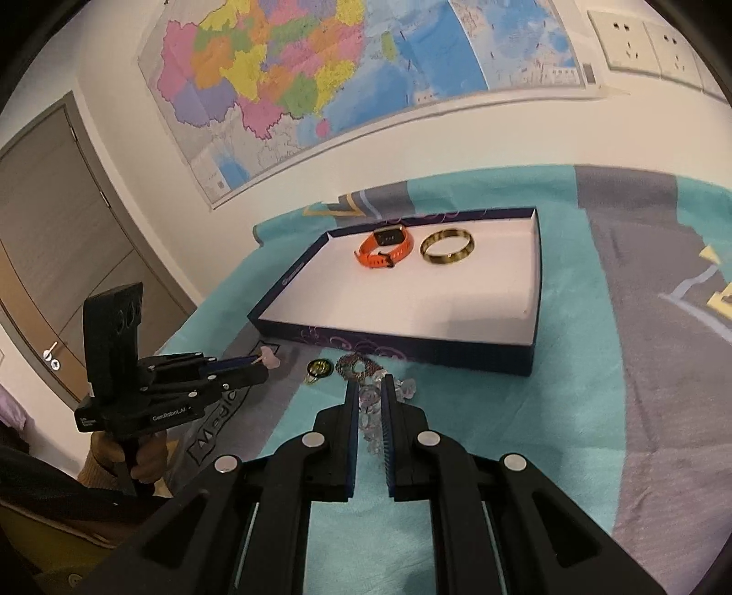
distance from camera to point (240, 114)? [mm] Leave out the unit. 427
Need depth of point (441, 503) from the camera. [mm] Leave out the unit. 51
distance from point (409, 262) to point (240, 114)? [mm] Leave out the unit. 490
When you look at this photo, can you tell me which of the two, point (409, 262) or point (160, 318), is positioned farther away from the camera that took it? point (160, 318)
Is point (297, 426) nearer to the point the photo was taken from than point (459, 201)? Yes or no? yes
